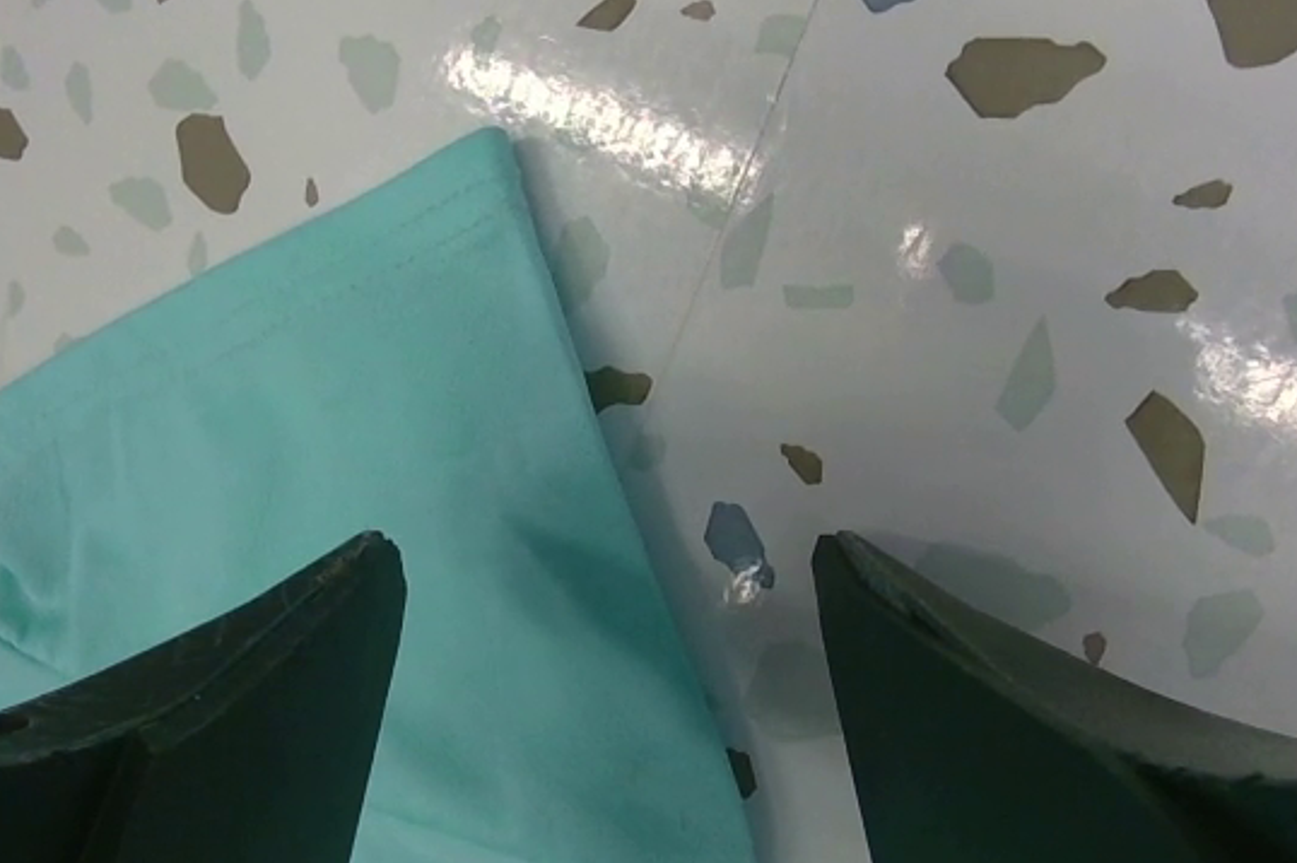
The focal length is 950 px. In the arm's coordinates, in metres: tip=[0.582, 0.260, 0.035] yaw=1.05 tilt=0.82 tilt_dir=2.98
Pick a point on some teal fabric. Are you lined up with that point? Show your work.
Teal fabric: pixel (372, 372)
Spot straight below the gripper: (637, 529)
Offset right in the picture ≈ -0.054 m
Offset up in the picture ≈ 0.026 m
Picture right, in the arm's axes = (cos(yaw), sin(yaw)) = (cos(1.05), sin(1.05)) = (0.498, 0.867)
Picture up, in the arm's axes = (-sin(yaw), cos(yaw)) = (-0.867, 0.498)
Move = offset right × picture right + offset up × picture up = -0.054 × (0.498, 0.867) + 0.026 × (-0.867, 0.498) = (-0.049, -0.034) m
Target = tip + move = (0.582, 0.260) + (-0.049, -0.034) = (0.533, 0.226) m
Distance to move = √((-0.049)² + (-0.034)²) = 0.060 m
Lined up (within 0.02 m)? 0.060 ≥ 0.02, so no
